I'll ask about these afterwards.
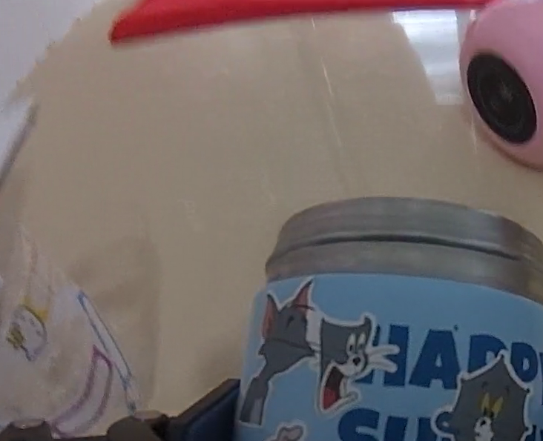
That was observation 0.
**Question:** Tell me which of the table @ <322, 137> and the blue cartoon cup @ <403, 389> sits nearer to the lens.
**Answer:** blue cartoon cup

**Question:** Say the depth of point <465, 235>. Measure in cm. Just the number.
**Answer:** 10.6

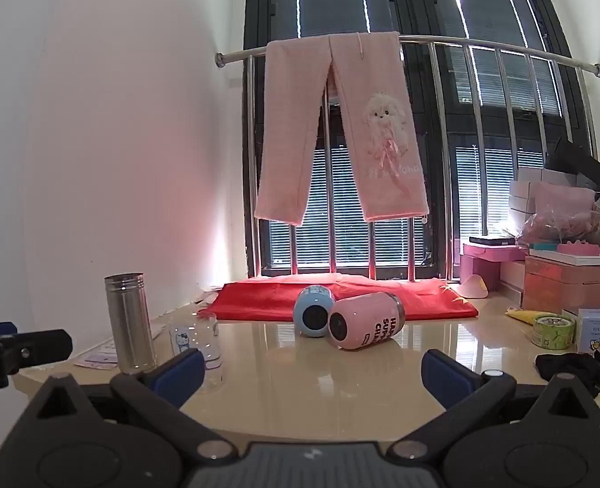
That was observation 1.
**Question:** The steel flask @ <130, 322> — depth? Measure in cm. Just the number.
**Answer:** 41.6

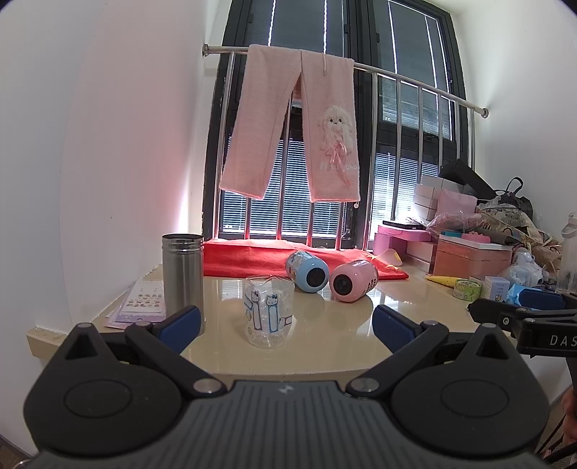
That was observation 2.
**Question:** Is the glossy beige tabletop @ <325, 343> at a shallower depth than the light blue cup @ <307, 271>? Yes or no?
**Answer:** yes

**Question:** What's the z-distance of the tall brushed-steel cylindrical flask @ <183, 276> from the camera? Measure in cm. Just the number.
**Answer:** 34.8

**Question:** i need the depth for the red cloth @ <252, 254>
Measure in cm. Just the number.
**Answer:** 82.6

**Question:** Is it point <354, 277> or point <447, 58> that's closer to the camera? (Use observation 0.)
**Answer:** point <354, 277>

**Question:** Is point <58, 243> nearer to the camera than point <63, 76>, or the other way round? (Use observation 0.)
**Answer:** point <58, 243>

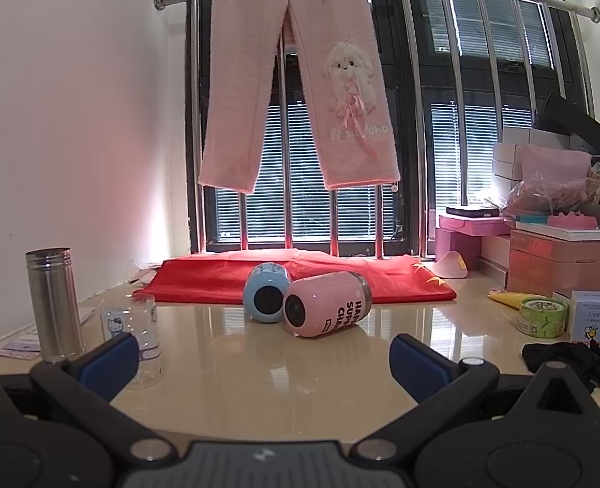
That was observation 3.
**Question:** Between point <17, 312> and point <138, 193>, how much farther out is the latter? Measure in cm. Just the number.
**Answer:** 47.4

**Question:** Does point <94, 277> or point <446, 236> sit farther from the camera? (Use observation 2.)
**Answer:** point <446, 236>

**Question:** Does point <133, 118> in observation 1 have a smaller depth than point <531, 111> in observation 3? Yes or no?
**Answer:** yes

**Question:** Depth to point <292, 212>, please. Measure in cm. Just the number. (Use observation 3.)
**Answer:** 113.6

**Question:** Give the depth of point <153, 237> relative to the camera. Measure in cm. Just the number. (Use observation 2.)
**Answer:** 68.3

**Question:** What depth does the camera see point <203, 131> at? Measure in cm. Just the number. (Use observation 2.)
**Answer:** 106.8

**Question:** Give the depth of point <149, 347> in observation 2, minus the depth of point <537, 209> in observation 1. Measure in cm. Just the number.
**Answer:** -67.7

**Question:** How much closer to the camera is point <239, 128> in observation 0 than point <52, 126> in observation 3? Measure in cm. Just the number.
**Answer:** 26.7

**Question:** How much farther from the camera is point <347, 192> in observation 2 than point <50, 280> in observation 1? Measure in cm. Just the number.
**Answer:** 56.8

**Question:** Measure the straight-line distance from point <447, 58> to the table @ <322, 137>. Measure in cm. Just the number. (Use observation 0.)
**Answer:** 10.0

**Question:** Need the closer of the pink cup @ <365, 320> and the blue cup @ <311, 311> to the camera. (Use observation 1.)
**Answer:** pink cup

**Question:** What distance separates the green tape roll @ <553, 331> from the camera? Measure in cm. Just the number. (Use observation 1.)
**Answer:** 39.9

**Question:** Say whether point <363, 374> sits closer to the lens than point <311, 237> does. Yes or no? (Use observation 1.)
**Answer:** yes

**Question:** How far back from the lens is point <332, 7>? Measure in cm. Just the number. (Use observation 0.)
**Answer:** 41.2

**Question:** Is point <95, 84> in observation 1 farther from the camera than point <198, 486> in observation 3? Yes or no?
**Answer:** yes

